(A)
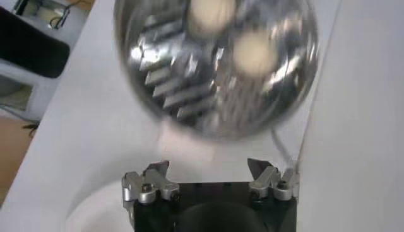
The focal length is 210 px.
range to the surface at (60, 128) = 435 mm
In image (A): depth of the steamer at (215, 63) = 346 mm
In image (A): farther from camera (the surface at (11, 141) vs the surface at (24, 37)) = the surface at (11, 141)
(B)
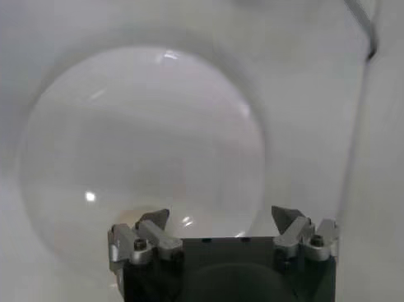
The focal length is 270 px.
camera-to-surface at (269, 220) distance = 404 mm
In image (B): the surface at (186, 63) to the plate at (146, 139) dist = 116 mm
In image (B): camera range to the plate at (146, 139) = 371 mm
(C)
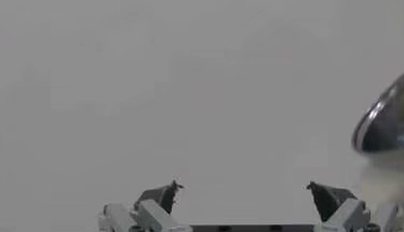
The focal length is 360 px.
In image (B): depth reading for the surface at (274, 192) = 413 mm
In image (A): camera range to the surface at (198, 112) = 338 mm
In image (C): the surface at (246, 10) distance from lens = 632 mm
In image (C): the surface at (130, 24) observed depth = 650 mm
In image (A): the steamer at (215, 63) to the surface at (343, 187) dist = 481 mm
